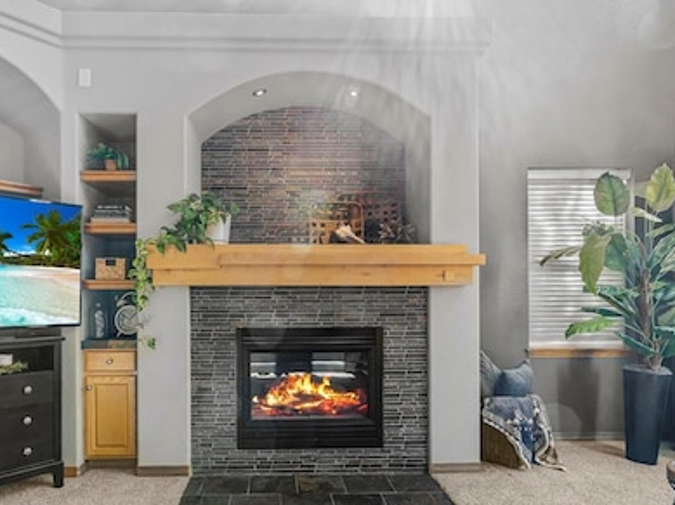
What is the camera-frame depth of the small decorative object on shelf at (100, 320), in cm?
390.0
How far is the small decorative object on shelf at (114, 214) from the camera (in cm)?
377.1
